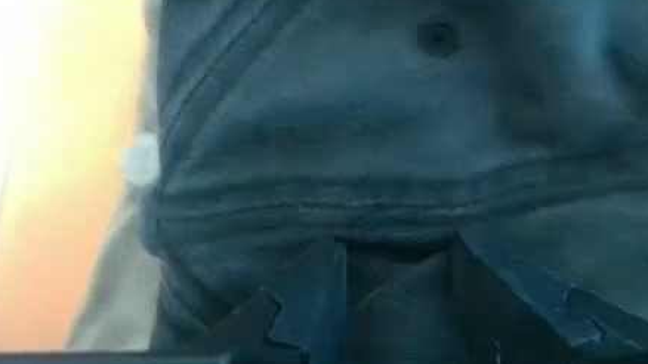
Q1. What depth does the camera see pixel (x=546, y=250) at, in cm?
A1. Roughly 11.2 centimetres.

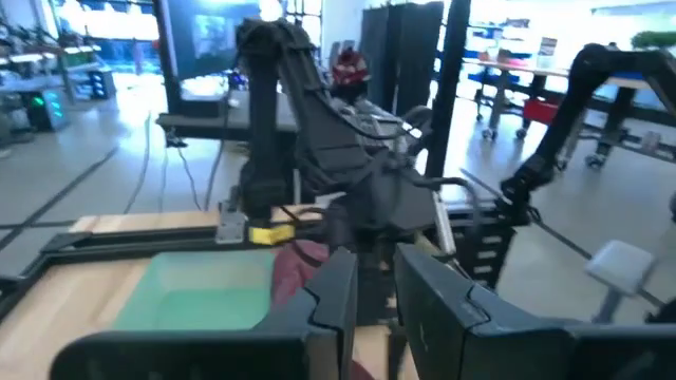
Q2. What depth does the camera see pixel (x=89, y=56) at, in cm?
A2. Roughly 443.4 centimetres.

